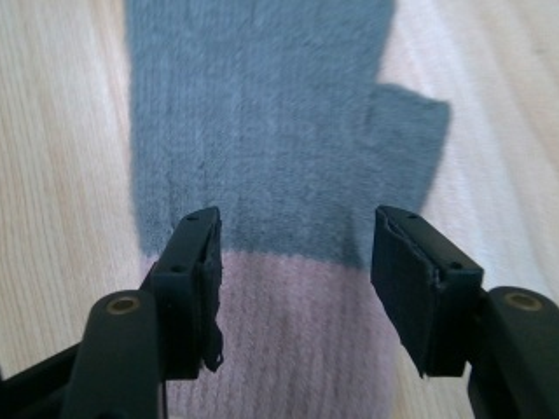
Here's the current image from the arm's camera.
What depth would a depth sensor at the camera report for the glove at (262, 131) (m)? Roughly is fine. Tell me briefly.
The camera is 0.13 meters from the glove at (262, 131).
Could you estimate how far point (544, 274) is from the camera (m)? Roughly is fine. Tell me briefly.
Somewhere near 0.13 meters.
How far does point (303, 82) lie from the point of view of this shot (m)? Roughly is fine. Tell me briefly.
About 0.13 meters from the camera.
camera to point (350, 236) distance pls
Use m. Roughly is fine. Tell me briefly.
Estimated at 0.13 meters.
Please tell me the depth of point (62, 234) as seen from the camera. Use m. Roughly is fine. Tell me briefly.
0.13 meters, roughly.
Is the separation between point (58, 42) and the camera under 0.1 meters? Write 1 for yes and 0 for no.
0
